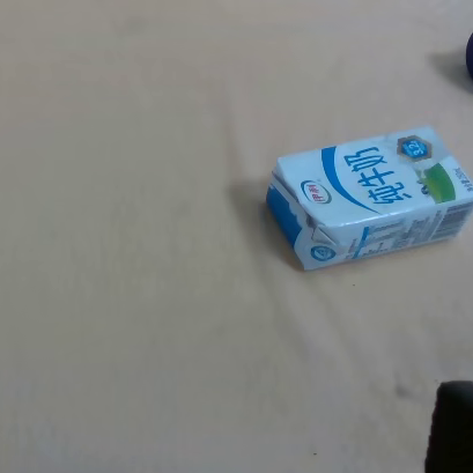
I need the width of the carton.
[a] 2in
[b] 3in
b
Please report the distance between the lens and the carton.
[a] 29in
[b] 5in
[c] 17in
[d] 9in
c
